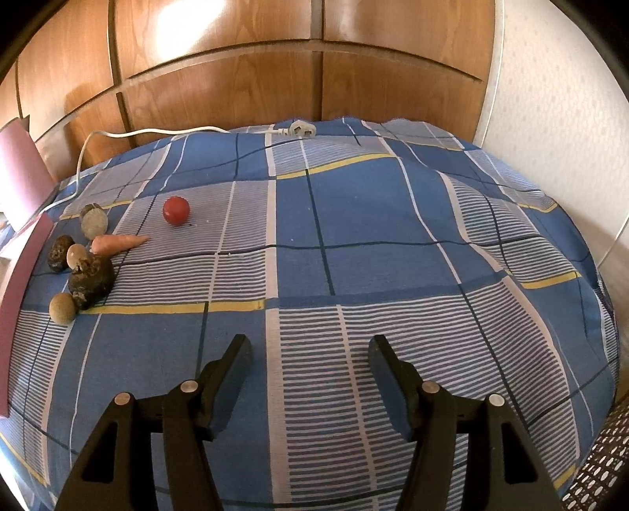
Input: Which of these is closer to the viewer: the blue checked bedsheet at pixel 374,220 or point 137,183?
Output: blue checked bedsheet at pixel 374,220
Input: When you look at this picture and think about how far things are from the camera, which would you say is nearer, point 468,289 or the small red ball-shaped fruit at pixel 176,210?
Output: point 468,289
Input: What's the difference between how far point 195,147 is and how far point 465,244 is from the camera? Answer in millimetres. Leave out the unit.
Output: 103
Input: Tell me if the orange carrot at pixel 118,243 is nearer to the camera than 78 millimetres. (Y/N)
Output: N.
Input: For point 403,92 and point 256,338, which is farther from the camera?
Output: point 403,92
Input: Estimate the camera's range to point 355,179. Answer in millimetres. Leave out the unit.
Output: 215
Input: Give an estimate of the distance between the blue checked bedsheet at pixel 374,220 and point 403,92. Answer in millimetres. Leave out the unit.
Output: 366
